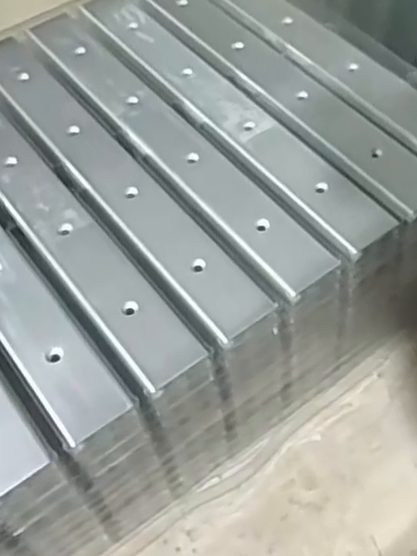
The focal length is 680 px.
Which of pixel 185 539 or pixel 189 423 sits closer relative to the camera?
pixel 189 423

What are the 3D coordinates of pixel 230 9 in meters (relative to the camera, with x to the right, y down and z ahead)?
(0.014, -0.170, 0.433)

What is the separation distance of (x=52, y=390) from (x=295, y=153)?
175 millimetres

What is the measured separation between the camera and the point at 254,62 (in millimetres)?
403

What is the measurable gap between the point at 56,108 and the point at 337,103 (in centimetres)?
15.9

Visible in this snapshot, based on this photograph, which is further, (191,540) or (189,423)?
(191,540)

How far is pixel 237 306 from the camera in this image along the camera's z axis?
1.009 feet

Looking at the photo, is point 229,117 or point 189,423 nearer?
point 189,423

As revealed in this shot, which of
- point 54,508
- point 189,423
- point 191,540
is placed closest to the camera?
point 54,508

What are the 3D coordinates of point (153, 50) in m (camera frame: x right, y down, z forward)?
(-0.033, -0.137, 0.412)

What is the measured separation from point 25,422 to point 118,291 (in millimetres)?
72

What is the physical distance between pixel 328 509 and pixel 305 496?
0.01 meters

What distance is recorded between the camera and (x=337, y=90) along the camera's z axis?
1.264ft

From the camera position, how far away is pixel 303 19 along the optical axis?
42.3 centimetres

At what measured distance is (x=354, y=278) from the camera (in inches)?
13.33

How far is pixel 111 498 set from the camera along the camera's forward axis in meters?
0.33

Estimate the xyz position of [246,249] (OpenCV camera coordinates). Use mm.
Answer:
(18, -14, 328)

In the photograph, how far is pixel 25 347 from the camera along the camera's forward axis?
11.94 inches

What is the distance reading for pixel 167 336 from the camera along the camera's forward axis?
11.93 inches

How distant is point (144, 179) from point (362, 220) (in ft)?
0.38

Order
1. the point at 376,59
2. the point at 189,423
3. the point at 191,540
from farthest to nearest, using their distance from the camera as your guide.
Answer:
1. the point at 376,59
2. the point at 191,540
3. the point at 189,423

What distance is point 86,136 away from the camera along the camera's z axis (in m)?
0.38

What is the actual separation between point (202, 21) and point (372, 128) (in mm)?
136
